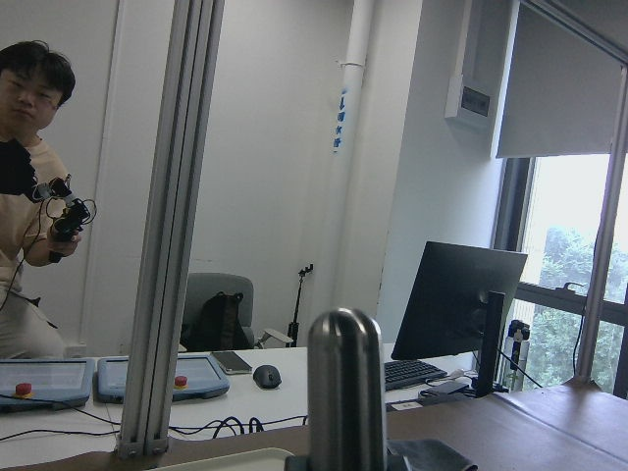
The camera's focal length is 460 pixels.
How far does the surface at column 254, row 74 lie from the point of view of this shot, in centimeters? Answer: Approximately 283.1 centimeters.
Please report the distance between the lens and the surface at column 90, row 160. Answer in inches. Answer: Looks like 95.0 inches.
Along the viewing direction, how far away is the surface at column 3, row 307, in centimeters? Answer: About 136.2 centimeters.
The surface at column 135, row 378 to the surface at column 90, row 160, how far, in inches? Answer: Roughly 82.7 inches.
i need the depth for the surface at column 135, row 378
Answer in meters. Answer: I'd estimate 0.632 meters.
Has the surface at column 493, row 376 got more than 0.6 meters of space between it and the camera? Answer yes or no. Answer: yes
